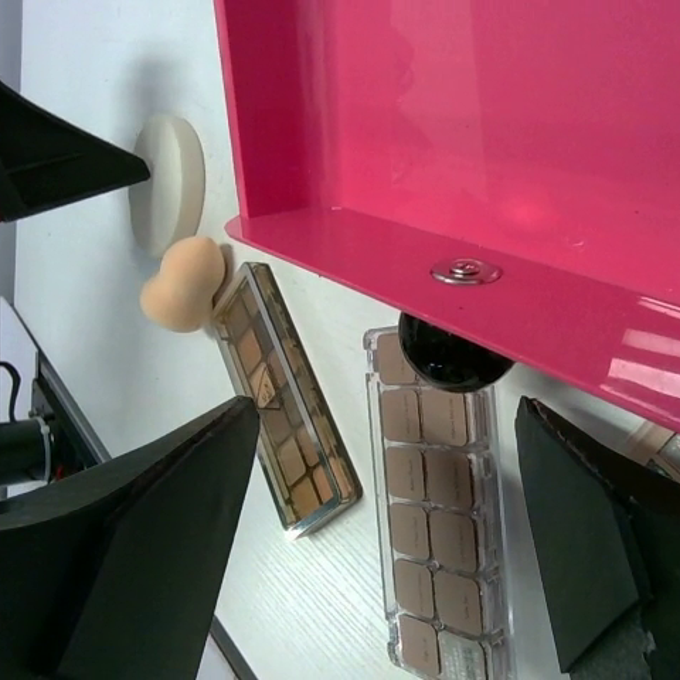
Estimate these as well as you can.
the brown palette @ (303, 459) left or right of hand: Left.
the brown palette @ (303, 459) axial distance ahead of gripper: 0.04 m.
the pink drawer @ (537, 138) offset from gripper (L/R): 0.03 m to the right.
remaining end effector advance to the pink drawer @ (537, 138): 0.03 m.
